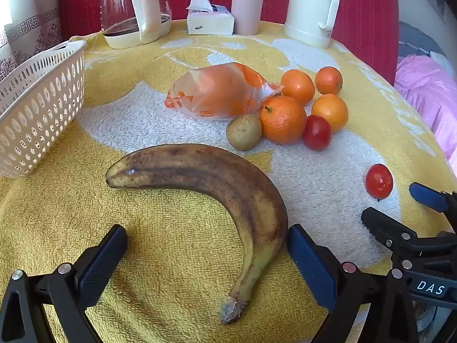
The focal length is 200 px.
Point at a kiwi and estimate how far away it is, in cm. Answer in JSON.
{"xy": [243, 131], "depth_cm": 13.8}
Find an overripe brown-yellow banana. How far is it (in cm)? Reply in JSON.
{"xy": [223, 192], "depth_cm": 10.9}
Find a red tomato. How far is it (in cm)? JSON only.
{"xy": [317, 131], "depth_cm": 13.8}
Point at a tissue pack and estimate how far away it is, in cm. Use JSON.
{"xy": [210, 19], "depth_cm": 30.4}
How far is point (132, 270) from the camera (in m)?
0.098
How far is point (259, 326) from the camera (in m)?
0.078
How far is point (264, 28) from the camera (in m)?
0.384
